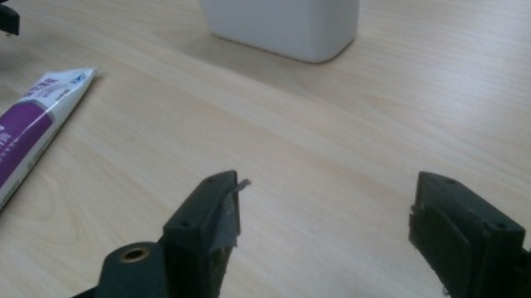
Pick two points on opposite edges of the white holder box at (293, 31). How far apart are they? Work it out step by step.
True size ~ 13.6 cm
Endpoints: (213, 31), (356, 31)
Apparent size = 356 - 213 = 143 px
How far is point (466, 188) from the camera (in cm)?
8.4
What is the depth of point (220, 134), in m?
0.220
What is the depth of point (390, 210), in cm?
17.0
